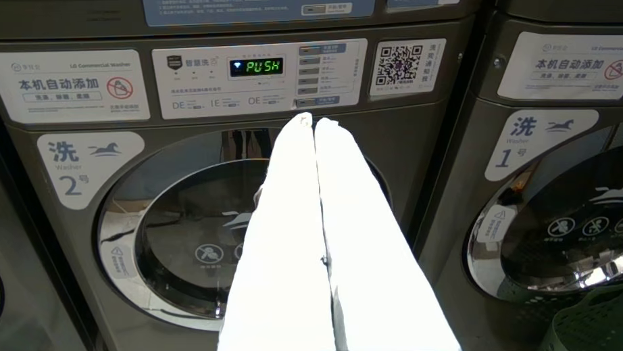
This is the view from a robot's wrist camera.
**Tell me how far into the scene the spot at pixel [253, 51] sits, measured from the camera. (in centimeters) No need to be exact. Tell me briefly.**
That's 56 cm.

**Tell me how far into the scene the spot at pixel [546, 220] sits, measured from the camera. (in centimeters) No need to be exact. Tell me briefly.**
That's 92 cm.

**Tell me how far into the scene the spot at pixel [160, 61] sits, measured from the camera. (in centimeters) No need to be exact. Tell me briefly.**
That's 54 cm.

